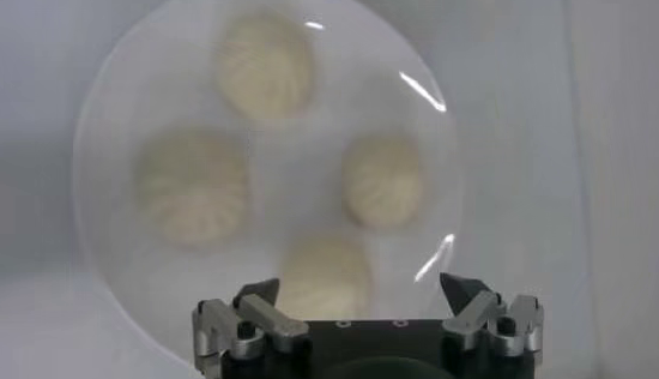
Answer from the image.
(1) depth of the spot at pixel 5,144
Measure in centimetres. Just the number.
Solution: 26.2
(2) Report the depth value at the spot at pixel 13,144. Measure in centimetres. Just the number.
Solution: 26.3
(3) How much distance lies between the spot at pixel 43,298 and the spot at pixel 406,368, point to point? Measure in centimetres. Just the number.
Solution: 24.8
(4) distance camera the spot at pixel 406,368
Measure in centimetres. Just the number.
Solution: 13.2
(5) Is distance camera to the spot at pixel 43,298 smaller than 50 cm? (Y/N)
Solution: Y
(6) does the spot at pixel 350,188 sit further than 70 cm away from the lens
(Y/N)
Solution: N
